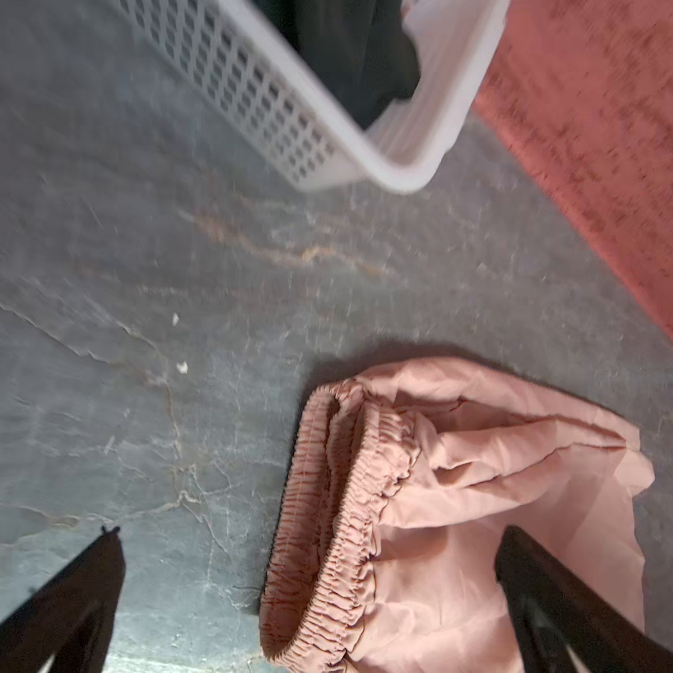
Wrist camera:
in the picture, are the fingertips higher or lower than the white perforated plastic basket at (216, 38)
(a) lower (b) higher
(a)
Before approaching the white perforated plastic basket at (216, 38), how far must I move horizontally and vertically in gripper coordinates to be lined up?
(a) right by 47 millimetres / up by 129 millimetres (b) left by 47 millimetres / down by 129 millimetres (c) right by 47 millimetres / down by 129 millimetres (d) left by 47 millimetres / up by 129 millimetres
(d)
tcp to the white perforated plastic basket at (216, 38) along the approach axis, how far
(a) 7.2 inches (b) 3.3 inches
(a)
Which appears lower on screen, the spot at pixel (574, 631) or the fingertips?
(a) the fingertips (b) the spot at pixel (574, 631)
(b)
